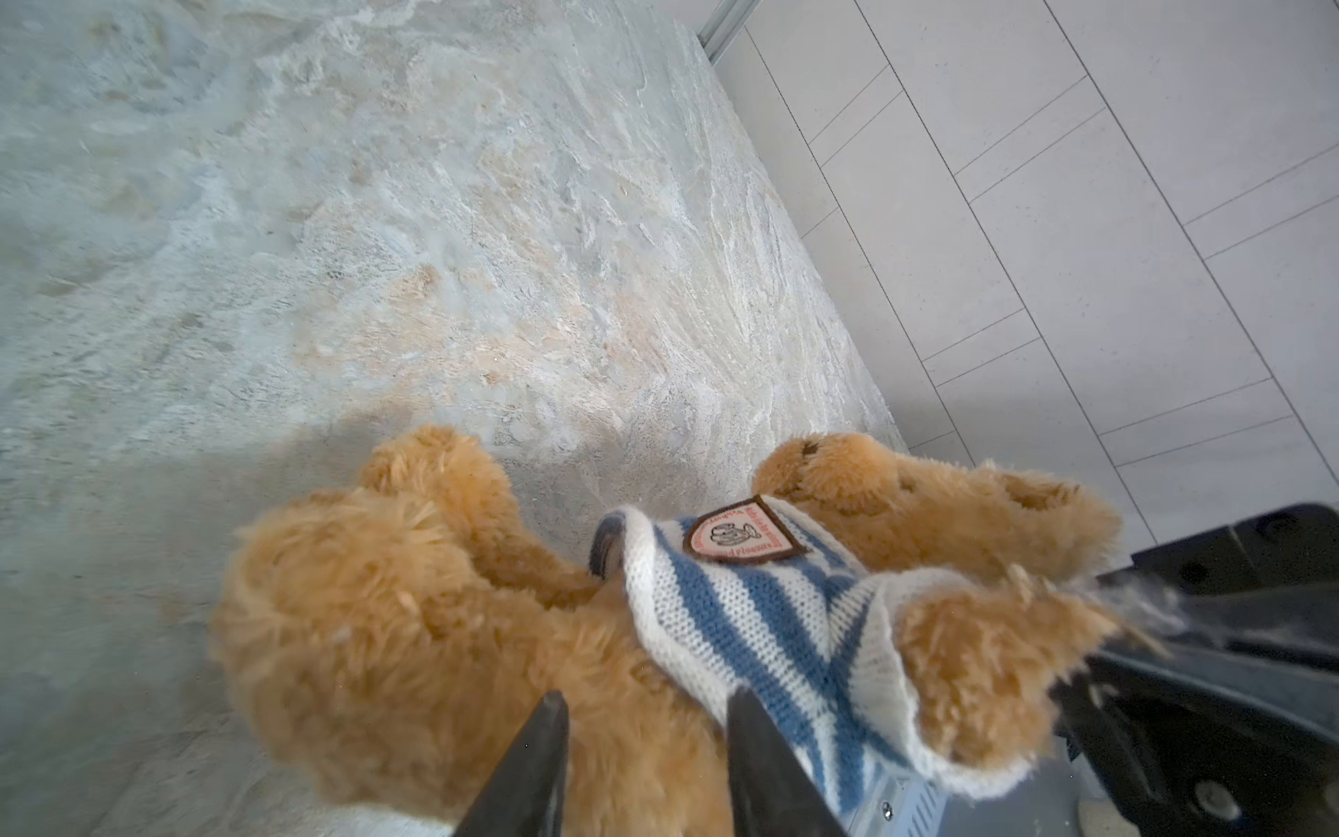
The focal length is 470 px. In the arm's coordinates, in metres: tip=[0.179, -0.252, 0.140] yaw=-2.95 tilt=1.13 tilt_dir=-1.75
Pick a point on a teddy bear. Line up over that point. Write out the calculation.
Teddy bear: at (405, 623)
Going straight down, the gripper lands at: (584, 721)
Error right in the picture ≈ -0.038 m
Error up in the picture ≈ 0.021 m
Picture right, in the arm's axes = (cos(yaw), sin(yaw)) = (cos(-2.95), sin(-2.95)) = (-0.982, -0.190)
Picture up, in the arm's axes = (-sin(yaw), cos(yaw)) = (0.190, -0.982)
Move = error right × picture right + error up × picture up = -0.038 × (-0.982, -0.190) + 0.021 × (0.190, -0.982) = (0.041, -0.013) m
New position = tip + move = (0.179, -0.252) + (0.041, -0.013) = (0.220, -0.265) m
Distance to move = √(0.041² + (-0.013)²) = 0.043 m
Lined up before moving (within 0.02 m)? 0.043 ≥ 0.02, so no
